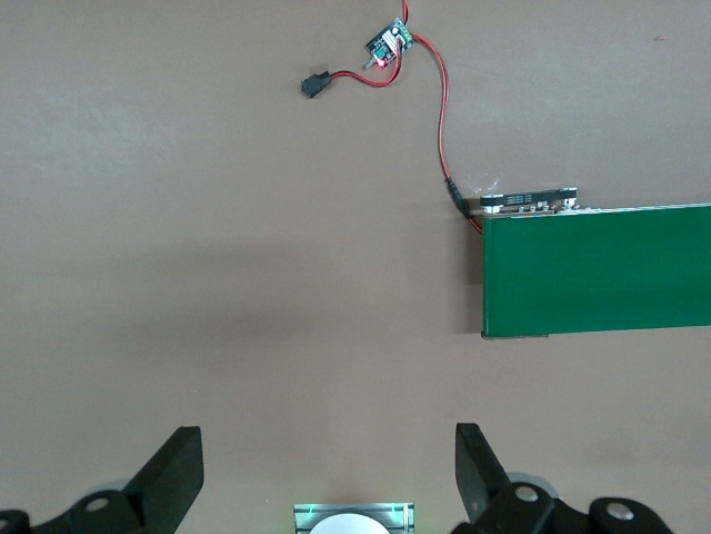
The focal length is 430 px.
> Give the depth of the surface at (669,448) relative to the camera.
about 647 mm
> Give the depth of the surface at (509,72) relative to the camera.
about 527 mm
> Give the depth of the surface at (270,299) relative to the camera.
about 611 mm
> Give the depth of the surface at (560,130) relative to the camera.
about 542 mm
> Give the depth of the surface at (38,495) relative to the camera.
about 708 mm
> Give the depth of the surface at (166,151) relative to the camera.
about 566 mm
